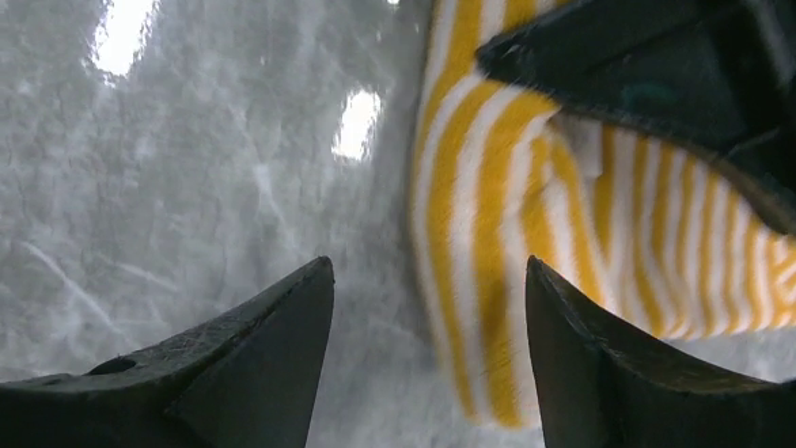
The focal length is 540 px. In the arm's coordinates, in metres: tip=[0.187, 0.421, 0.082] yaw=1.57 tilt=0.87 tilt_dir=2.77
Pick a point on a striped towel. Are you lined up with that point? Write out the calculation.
Striped towel: pixel (654, 235)
Going straight down, the gripper lands at: (365, 238)
Error right in the picture: about 0.134 m
Error up in the picture: about -0.004 m
Picture right, in the arm's axes = (cos(yaw), sin(yaw)) = (cos(1.57), sin(1.57)) = (0.001, 1.000)
Picture up, in the arm's axes = (-sin(yaw), cos(yaw)) = (-1.000, 0.001)
Move = error right * picture right + error up * picture up = 0.134 * (0.001, 1.000) + (-0.004) * (-1.000, 0.001) = (0.004, 0.134) m
New position = tip + move = (0.187, 0.421) + (0.004, 0.134) = (0.191, 0.555) m
Distance to move = sqrt(0.004^2 + 0.134^2) = 0.134 m
Lined up (within 0.02 m)? 0.134 >= 0.02, so no
